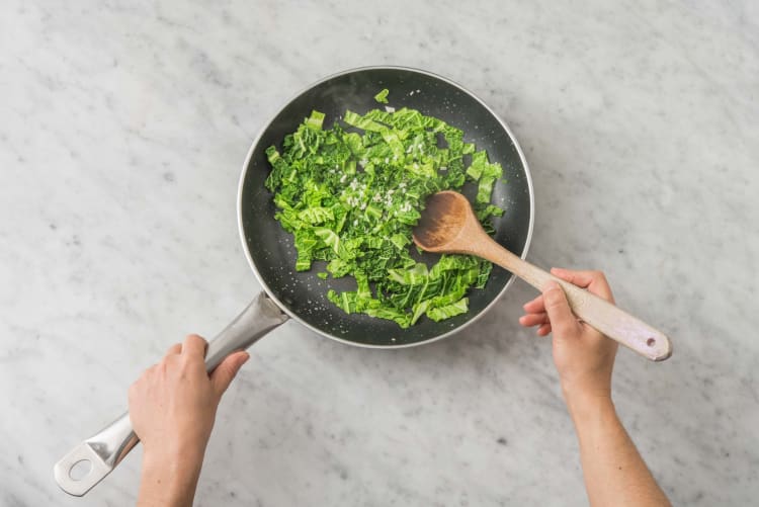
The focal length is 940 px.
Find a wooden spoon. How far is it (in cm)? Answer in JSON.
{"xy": [474, 241], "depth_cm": 87.0}
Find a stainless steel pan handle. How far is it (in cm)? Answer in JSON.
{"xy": [121, 429], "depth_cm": 80.0}
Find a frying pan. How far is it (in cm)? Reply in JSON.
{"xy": [309, 285], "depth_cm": 92.2}
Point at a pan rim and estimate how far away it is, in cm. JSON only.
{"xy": [293, 314], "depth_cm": 85.6}
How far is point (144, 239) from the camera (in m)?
0.93
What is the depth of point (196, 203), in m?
0.94
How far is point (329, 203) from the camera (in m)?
0.90
